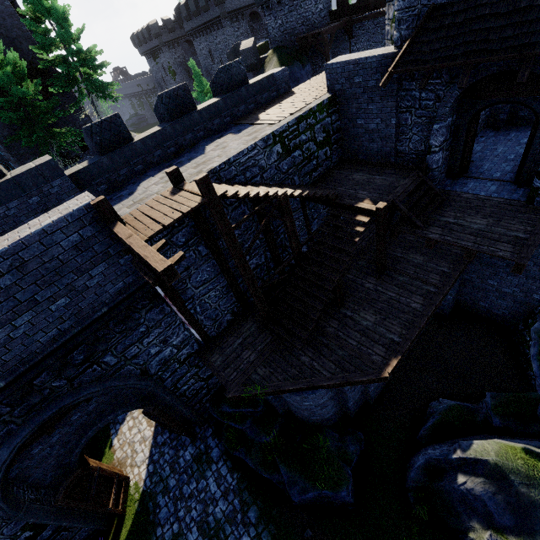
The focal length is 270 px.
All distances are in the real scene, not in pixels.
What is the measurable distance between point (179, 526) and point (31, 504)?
5.03m

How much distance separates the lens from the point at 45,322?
667cm

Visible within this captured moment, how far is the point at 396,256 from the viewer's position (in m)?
11.9

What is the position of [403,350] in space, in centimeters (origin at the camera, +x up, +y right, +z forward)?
(-264, 439, 886)

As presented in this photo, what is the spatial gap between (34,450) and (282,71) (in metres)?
18.2

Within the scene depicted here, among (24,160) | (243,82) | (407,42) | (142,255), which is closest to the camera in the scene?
(142,255)

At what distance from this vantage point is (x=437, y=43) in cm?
773

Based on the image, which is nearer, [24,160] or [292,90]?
[292,90]

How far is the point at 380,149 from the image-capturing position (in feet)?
37.3

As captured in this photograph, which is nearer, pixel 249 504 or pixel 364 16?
pixel 249 504

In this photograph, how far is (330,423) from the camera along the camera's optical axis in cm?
1115

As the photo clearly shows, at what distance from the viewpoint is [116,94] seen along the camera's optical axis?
23.2 meters

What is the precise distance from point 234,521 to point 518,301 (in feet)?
46.3

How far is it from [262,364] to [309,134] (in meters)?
9.22

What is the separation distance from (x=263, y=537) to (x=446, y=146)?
50.2 ft

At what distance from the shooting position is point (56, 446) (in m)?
9.54

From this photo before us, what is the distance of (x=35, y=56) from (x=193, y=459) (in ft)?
112

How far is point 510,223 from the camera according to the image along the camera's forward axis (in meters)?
8.49

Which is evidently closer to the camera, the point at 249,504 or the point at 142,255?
the point at 142,255

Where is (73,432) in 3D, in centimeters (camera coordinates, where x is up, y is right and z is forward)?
(-588, -710, 977)

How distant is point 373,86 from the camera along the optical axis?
10023 mm

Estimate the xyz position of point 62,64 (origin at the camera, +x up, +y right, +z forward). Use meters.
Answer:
(15.68, -15.81, 20.61)

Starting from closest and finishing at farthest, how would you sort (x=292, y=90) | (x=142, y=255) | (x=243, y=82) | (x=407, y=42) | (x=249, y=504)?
1. (x=142, y=255)
2. (x=407, y=42)
3. (x=249, y=504)
4. (x=243, y=82)
5. (x=292, y=90)
